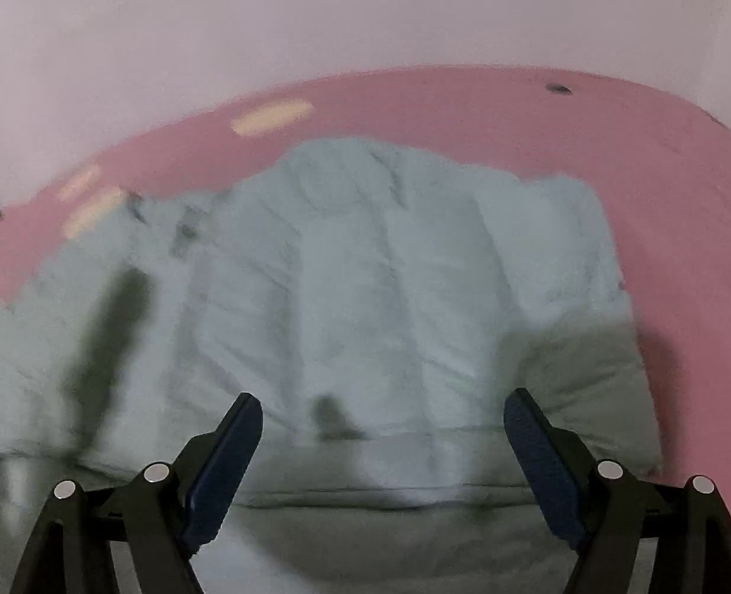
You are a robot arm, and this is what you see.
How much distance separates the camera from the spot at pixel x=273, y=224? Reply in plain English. The camera is separated from the spot at pixel x=273, y=224 by 24.2 cm.
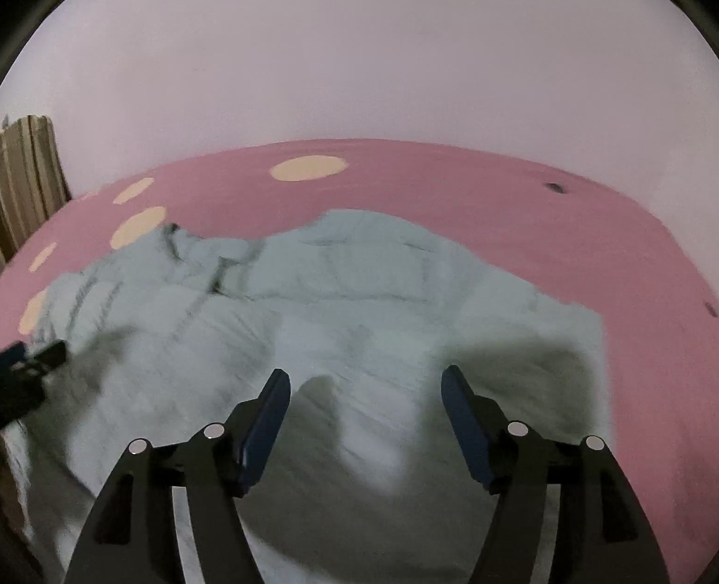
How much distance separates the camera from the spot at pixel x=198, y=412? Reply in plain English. The camera is separated from the spot at pixel x=198, y=412 by 13.4 cm.
